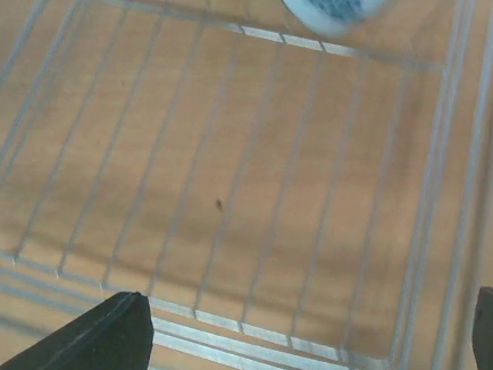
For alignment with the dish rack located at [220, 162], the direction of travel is left.
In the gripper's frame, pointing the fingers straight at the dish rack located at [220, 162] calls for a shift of 7 centimetres to the left and 7 centimetres down.
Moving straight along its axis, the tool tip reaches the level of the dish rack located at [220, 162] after 21 centimetres.
